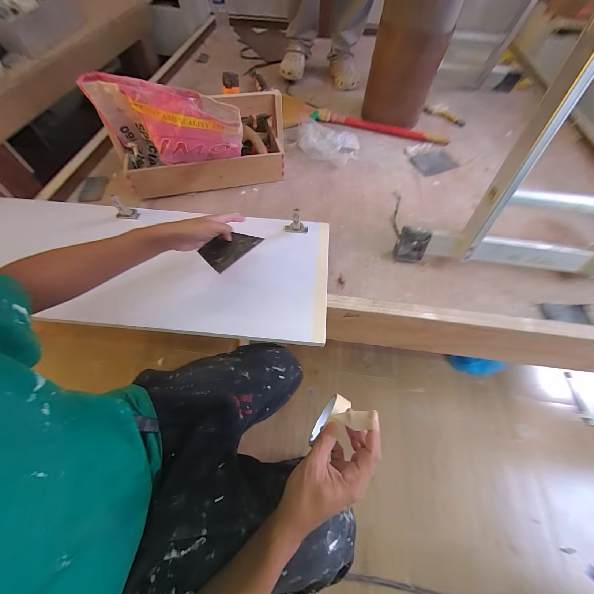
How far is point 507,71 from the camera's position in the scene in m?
1.107

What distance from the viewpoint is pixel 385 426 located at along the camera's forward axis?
2.719 ft

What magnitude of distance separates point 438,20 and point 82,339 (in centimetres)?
153.2

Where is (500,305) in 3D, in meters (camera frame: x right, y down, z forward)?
(0.509, 0.021, 0.630)

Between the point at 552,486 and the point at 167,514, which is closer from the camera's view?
the point at 167,514

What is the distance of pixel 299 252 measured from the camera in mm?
632

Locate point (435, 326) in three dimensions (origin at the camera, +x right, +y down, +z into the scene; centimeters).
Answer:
(32.5, 7.0, 58.8)

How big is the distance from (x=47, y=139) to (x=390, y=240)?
158.1cm

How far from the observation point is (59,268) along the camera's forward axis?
1.257 feet

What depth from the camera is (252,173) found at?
785mm

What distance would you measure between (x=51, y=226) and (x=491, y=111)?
1.679 meters

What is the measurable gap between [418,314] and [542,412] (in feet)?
2.232

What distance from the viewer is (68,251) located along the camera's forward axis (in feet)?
1.259

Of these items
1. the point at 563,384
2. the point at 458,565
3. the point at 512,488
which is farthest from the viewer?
the point at 563,384

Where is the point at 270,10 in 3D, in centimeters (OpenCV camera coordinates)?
(-12.6, -138.6, 121.4)

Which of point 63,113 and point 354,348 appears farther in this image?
point 63,113

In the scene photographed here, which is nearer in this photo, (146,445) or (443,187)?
(146,445)

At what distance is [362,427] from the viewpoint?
319mm

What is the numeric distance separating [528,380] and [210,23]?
205.1cm

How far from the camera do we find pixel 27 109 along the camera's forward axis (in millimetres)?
692

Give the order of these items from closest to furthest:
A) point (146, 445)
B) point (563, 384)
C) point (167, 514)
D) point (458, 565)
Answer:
point (167, 514)
point (146, 445)
point (458, 565)
point (563, 384)

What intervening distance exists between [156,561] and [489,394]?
98.4 centimetres

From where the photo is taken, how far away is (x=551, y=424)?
2.653ft
